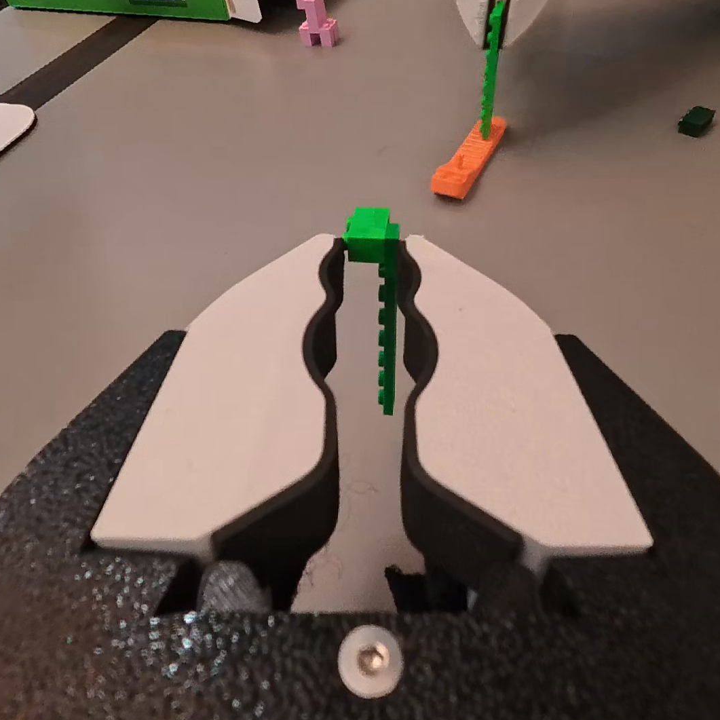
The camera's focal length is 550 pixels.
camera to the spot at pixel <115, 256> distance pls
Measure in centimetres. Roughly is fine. ~26 centimetres
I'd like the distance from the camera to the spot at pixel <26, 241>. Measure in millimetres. ~280 millimetres
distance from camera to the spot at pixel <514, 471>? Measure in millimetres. ~74 millimetres
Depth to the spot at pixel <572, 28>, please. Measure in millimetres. ~343 millimetres
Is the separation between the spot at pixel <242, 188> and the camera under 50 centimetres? yes
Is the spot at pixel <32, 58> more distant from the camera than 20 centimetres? yes
